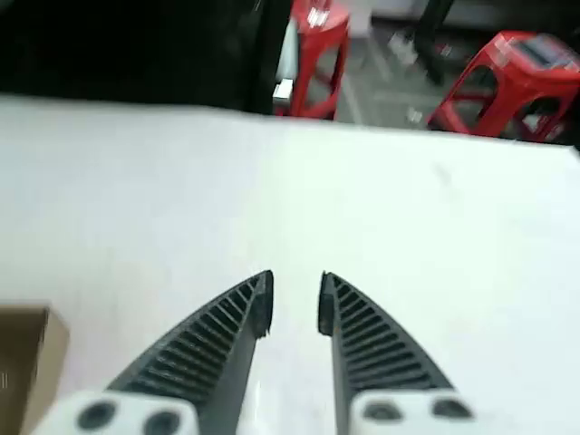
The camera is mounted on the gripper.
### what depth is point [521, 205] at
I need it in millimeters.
roughly 444 millimeters

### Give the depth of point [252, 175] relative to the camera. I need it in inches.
roughly 15.5 inches

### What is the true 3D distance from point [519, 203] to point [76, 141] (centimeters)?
roughly 45.2 centimeters

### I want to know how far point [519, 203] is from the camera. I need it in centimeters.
roughly 44.5 centimeters

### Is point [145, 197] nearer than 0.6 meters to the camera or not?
yep

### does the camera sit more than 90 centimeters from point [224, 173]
nope

